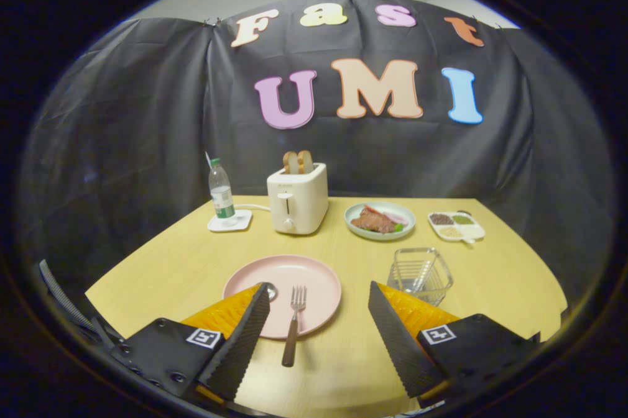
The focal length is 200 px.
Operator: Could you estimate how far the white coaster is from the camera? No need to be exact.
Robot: 26 in
